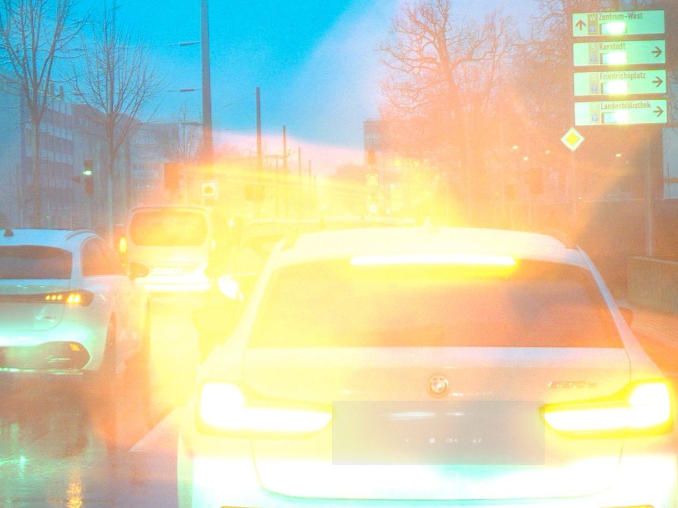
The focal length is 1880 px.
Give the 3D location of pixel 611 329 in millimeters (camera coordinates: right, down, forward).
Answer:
(895, 247, 6145)

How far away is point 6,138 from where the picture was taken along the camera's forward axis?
15.8m

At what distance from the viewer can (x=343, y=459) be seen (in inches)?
241

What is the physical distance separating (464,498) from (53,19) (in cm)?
2942

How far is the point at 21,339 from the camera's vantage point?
15.7 metres

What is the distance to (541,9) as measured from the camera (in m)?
35.7

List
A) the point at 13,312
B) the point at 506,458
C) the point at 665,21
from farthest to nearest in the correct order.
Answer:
the point at 665,21 → the point at 13,312 → the point at 506,458

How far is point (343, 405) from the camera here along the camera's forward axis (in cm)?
611

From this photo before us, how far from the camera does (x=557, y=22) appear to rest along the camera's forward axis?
35.7 m

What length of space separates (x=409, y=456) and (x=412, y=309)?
1.58ft

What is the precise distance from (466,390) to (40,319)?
10.1 metres

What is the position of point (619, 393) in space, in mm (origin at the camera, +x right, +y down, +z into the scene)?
(922, 456, 6152)

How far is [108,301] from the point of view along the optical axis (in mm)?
16139

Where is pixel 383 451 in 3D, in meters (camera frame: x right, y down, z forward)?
(0.15, 0.64, 6.11)

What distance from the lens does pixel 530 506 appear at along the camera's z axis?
6.09m

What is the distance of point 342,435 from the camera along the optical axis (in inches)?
242

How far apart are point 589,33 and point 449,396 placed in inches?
1193

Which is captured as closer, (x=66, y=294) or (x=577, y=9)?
(x=66, y=294)

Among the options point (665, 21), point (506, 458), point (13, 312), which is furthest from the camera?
point (665, 21)

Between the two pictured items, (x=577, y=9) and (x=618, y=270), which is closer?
(x=618, y=270)

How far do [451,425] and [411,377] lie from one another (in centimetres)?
21

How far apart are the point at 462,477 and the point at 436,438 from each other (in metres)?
0.15

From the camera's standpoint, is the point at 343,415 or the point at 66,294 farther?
the point at 66,294
